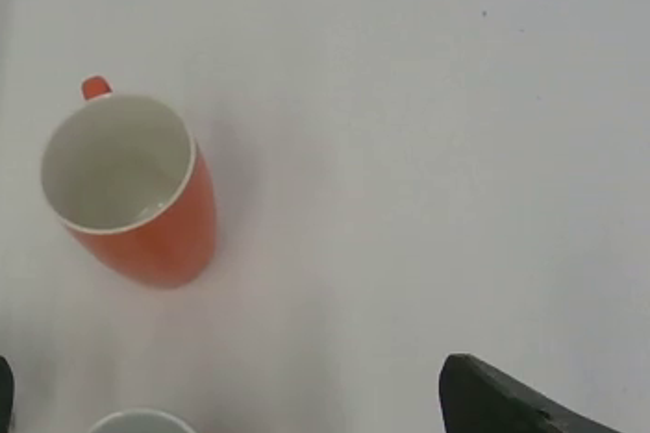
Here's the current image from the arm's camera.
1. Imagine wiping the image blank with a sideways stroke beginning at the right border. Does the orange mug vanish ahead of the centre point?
no
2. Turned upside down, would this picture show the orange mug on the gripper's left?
no
